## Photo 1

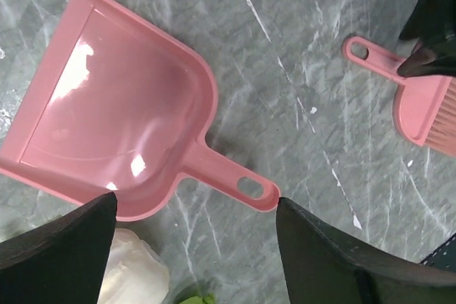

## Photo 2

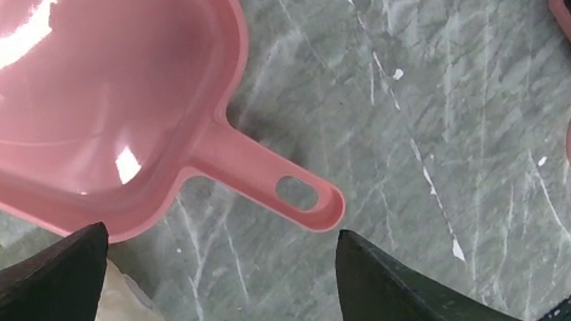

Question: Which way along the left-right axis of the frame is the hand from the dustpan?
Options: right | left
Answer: right

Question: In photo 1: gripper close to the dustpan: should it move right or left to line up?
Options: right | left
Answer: left

